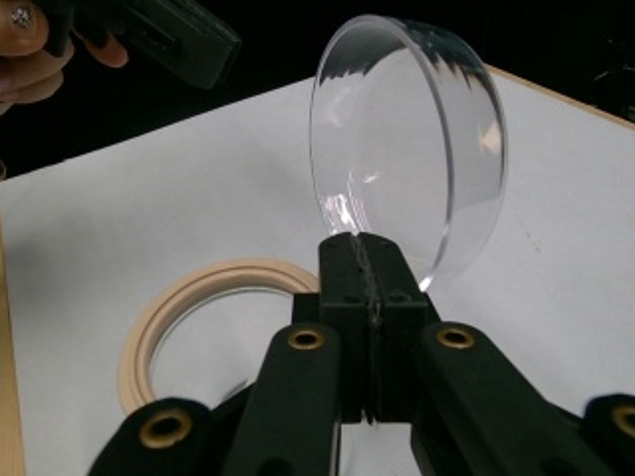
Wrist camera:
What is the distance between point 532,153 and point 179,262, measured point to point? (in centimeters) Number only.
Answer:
29.7
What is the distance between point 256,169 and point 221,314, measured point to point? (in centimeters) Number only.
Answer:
15.0
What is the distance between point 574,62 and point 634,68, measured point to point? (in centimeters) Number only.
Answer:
31.6
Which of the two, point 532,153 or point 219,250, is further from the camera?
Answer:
point 532,153
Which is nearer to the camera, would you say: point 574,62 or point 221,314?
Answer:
point 221,314
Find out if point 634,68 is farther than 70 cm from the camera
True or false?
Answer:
True
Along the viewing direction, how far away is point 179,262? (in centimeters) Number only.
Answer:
30.4
